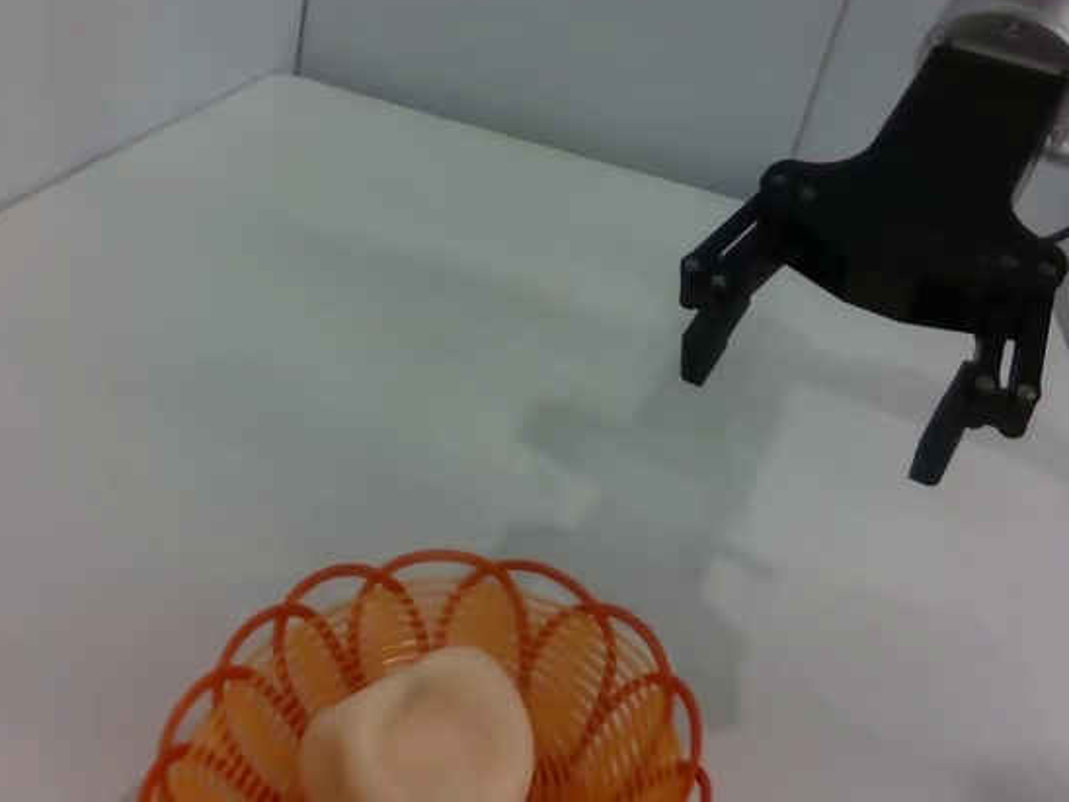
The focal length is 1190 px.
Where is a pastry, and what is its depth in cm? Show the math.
Pixel: (414, 740)
Edge pixels: (309, 724), (529, 724)
Size in pixels = 529 - 309 = 220 px
True size ~ 5.9 cm
Distance = focal length * true size / size in pixels = 1190 * 5.9 / 220 = 31.9 cm
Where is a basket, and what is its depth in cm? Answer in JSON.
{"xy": [588, 709], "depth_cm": 35.7}
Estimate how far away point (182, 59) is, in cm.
76.0
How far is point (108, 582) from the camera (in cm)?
40.3
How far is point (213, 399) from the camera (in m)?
0.51
